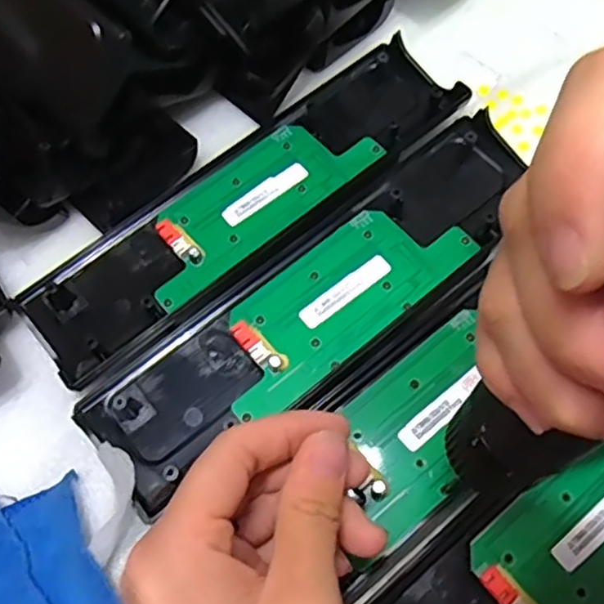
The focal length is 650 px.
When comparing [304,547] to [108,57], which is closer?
[304,547]

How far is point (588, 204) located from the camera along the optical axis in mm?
108

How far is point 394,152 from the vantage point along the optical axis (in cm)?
33.5

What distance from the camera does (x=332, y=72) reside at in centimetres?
37.5

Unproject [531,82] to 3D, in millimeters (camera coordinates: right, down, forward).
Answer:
(126, -121, 359)

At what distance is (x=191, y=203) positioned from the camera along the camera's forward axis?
0.33 meters

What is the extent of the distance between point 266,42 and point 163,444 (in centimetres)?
21.8

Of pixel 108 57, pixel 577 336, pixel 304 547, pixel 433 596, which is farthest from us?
pixel 108 57

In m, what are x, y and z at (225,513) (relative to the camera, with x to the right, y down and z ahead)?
(-0.023, 0.064, 0.195)

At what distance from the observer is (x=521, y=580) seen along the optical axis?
0.809ft

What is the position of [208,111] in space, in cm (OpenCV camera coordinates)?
(-5.4, -10.9, 37.1)

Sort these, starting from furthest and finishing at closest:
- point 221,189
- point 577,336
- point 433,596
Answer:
point 221,189 → point 433,596 → point 577,336

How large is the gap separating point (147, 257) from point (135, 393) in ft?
0.24

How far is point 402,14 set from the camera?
395 mm

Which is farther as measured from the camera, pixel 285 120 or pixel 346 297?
pixel 285 120

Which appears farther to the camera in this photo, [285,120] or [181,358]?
[285,120]

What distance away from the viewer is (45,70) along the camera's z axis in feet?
1.01

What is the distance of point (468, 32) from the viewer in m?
0.38

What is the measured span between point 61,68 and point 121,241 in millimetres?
86

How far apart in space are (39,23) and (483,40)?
24.0 cm

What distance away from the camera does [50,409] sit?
29.9cm

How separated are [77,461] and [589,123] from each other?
251 mm

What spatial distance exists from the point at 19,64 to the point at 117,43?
6.4 cm
